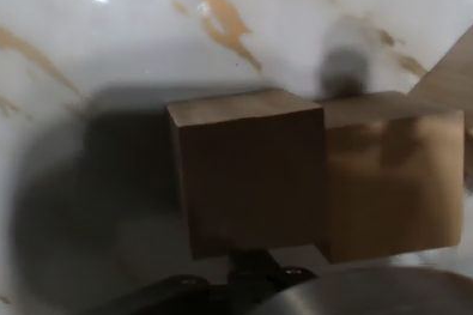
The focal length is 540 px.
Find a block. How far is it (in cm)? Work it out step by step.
Location: (249, 137)
Edge pixels: (178, 181), (323, 162)
Size in the image = sqrt((323 - 178)^2 + (181 - 162)^2) = 146 px
Physical size ≈ 5.9 cm
Distance from the camera = focal length * physical size / size in the image = 540 * 5.9 / 146 = 21.8 cm
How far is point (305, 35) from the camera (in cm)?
26.6
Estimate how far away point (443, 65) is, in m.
0.268
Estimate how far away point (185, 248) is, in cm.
28.7
